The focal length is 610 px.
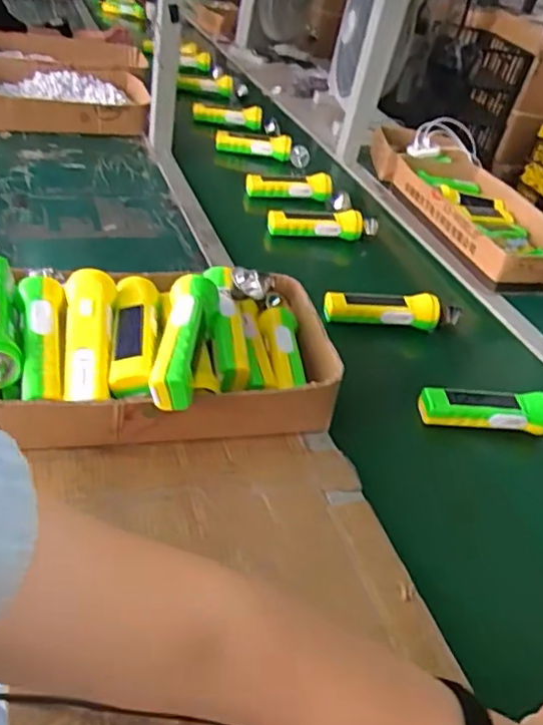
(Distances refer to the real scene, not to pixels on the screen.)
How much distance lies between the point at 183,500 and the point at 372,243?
0.684 metres

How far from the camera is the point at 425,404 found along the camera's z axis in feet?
2.359

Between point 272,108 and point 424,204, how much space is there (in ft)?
2.369

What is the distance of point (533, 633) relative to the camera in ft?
2.338

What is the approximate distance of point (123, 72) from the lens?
4.467ft

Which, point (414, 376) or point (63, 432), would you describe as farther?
point (414, 376)

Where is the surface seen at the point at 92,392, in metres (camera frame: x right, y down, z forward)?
(-0.165, 0.028, 0.561)

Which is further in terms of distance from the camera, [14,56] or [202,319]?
[14,56]

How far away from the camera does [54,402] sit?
54.7 cm

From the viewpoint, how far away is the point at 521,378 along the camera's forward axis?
3.027 feet

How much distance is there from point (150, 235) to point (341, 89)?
3.190 ft

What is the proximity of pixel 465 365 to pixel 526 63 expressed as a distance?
1.697 meters

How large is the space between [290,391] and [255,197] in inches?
25.51

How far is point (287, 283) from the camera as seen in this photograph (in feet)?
2.531

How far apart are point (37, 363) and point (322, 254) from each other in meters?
0.621

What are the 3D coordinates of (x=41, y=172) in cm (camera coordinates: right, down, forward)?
(-40.0, -33.0, 106.5)

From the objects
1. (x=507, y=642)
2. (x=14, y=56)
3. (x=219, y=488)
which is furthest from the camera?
(x=14, y=56)

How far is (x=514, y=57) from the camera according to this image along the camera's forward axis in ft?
7.000

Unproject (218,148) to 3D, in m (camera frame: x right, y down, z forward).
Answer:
(-0.113, -0.459, 1.308)

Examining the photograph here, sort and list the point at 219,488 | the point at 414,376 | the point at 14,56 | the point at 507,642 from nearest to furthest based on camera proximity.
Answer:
the point at 219,488
the point at 507,642
the point at 414,376
the point at 14,56

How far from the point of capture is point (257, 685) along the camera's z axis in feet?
1.073

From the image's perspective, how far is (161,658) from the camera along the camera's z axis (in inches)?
12.50

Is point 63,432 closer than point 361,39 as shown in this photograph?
Yes
